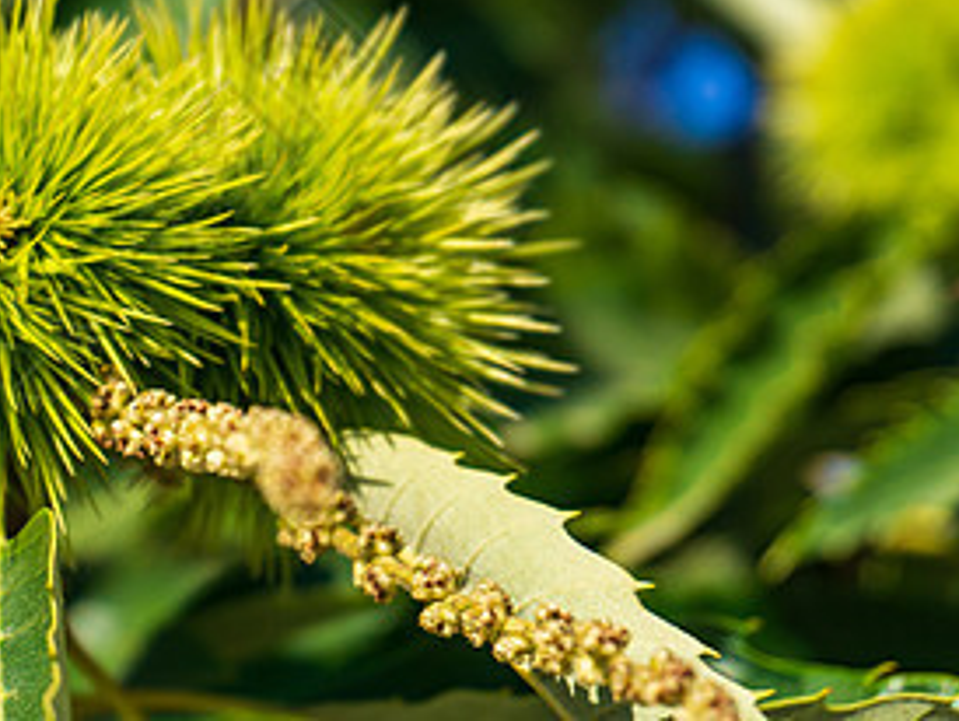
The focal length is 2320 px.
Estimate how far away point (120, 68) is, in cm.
22.7
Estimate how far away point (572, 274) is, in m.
0.443
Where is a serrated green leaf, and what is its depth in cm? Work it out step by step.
Location: (750, 386)
Edges: (614, 554), (897, 243)
Span in pixels = sqrt((897 - 614)^2 + (554 - 243)^2) = 420 px
Actual span ≈ 6.1 cm
Depth = focal length * actual span / span in pixels = 2320 * 6.1 / 420 = 33.7 cm
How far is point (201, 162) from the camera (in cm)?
22.7
